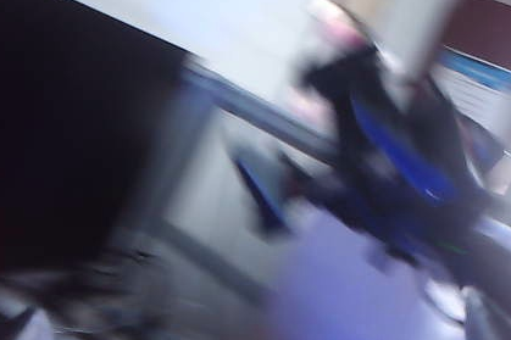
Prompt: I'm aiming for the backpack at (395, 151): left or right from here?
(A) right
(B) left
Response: (A) right

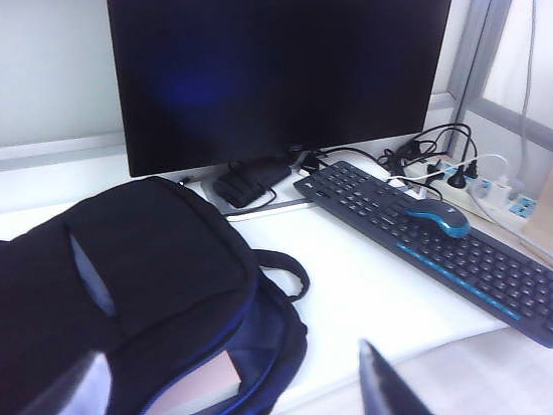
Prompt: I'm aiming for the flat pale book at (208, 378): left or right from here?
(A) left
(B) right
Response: (A) left

